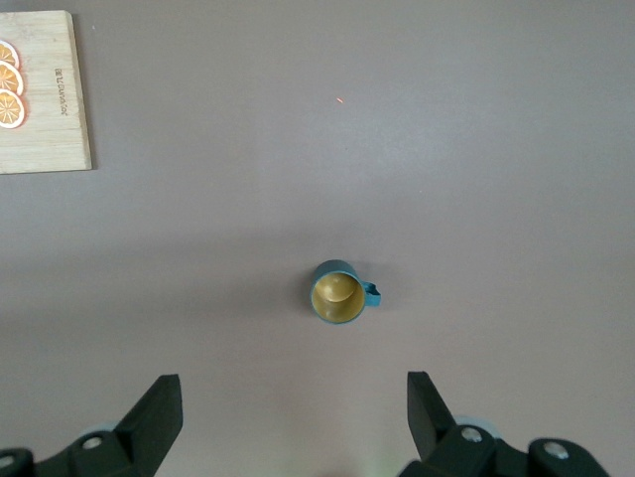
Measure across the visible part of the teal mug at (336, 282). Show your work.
Real size ≈ 10.6 cm
Edge pixels: (324, 262), (356, 317)
Size in the image = √((356 - 324)² + (317 - 262)²) = 64 px
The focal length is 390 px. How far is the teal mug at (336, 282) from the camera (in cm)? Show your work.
Distance = focal length × real size / size in the image = 390 × 10.6 / 64 = 64.6 cm
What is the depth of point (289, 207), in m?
0.638
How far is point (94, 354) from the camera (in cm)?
68.4
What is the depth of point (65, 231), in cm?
65.1
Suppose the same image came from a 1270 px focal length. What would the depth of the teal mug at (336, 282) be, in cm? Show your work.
Distance = focal length × real size / size in the image = 1270 × 10.6 / 64 = 210.3 cm
